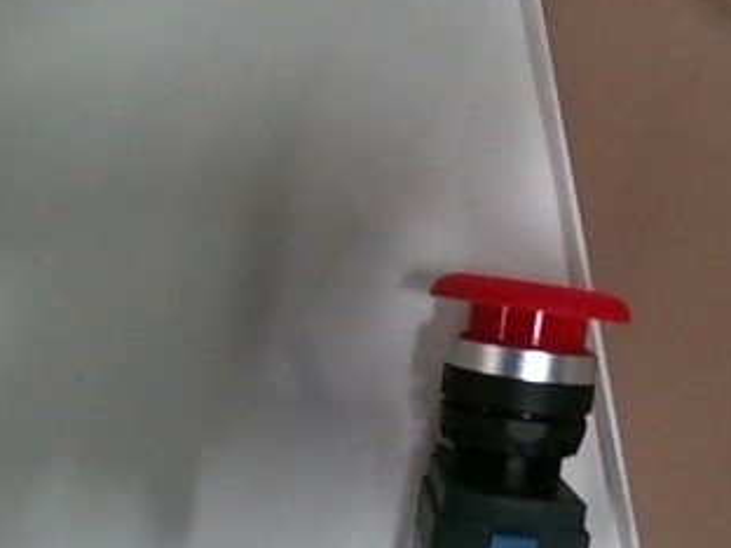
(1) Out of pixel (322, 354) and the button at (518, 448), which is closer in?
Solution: The button at (518, 448)
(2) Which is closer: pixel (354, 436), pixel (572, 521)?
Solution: Pixel (572, 521)
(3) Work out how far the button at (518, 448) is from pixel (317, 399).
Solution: 5.6 cm
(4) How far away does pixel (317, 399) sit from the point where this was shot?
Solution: 20.3 cm
